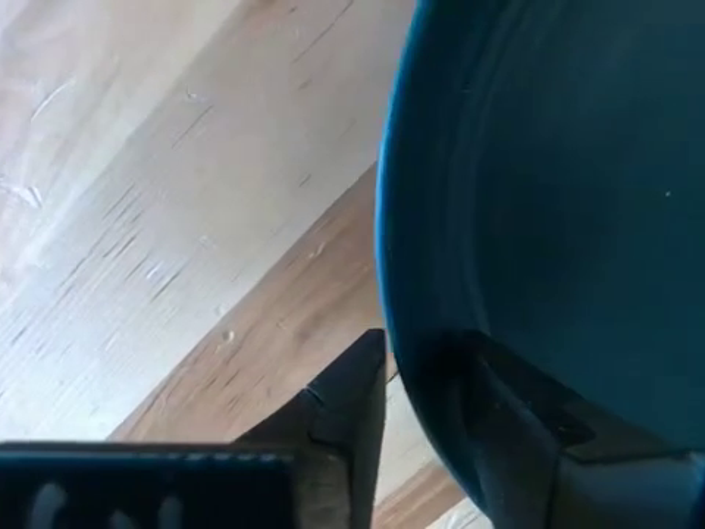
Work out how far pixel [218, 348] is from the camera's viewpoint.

0.128 m from the camera.

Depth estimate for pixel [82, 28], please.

Its depth is about 0.106 m.

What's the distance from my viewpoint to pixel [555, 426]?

Pixel [555, 426] sits about 0.061 m away.

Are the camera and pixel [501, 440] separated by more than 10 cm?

No

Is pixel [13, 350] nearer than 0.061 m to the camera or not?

No

